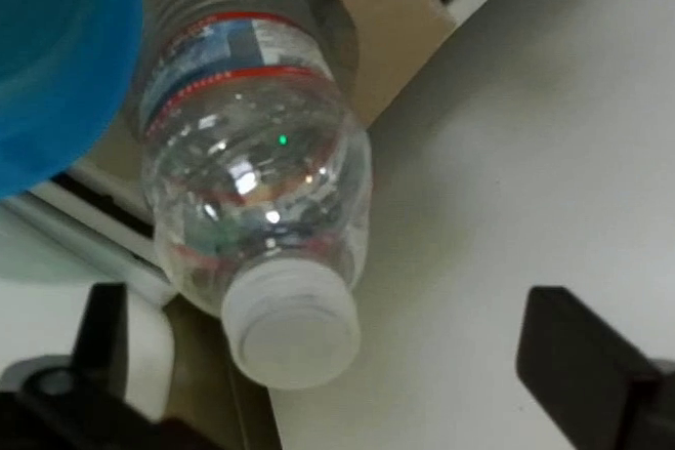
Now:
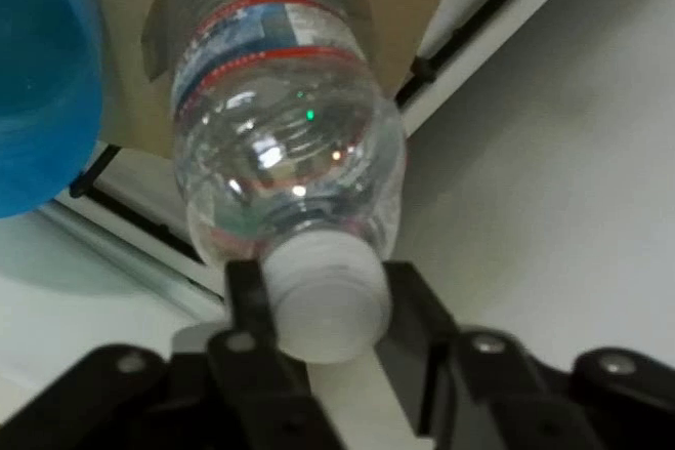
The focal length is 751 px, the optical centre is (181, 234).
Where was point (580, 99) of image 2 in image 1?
[556, 68]
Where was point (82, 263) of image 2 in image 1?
[19, 239]
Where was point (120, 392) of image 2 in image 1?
on the gripper
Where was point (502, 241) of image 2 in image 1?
[471, 216]
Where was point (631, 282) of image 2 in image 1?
[614, 263]
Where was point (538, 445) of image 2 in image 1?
on the gripper
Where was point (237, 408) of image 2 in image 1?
on the gripper
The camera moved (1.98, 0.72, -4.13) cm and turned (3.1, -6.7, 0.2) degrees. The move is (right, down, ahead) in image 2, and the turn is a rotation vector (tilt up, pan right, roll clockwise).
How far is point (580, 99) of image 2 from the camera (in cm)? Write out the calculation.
Same point in image 1: (556, 68)
Lens distortion: small
Corrected for the turn = (556, 68) rotated by (-3.1, 6.7, -0.2) degrees = (668, 99)
Disparity in x = 668 - 580 = 88 px
Pixels from centre = 668 - 181 = 487 px
Depth = (focal length * move right - pixels from centre * move ahead) / disparity = (751 * 1.98 - 487 * (-4.13)) / 88 = (1486.98 - (-2011.31)) / 88 = 3498.29 / 88 = 39.8 cm
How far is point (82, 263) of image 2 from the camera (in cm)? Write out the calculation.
Same point in image 1: (19, 239)
Lens distortion: small
Corrected for the turn = (19, 239) rotated by (-3.1, 6.7, -0.2) degrees = (109, 280)
Disparity in x = 109 - 82 = 27 px
Pixels from centre = 109 - 181 = -72 px
Depth = (focal length * move right - pixels from centre * move ahead) / disparity = (751 * 1.98 - (-72) * (-4.13)) / 27 = (1486.98 - 297.36) / 27 = 1189.62 / 27 = 44.1 cm
